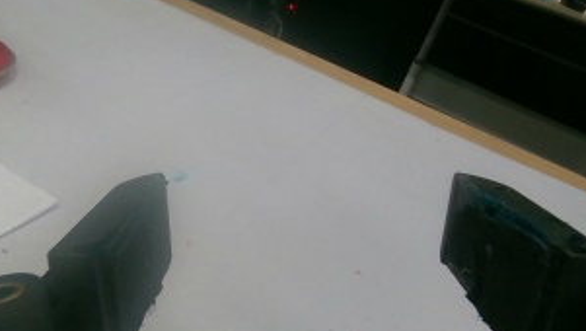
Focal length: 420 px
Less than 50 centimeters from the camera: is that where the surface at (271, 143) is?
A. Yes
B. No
A
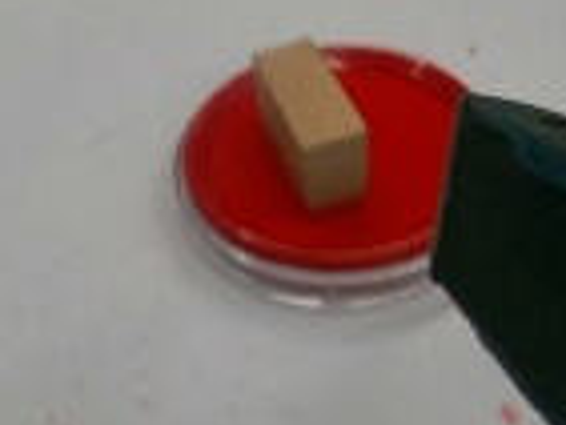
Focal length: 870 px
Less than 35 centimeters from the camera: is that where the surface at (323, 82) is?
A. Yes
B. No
A
